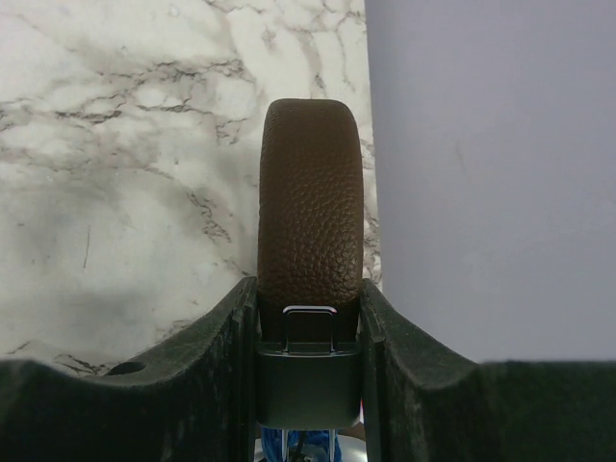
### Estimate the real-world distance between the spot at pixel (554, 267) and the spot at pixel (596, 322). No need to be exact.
56 mm

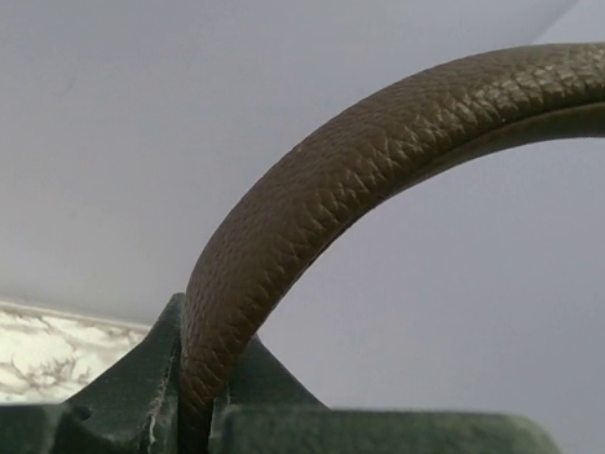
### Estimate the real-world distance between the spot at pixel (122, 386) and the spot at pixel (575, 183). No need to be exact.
813 mm

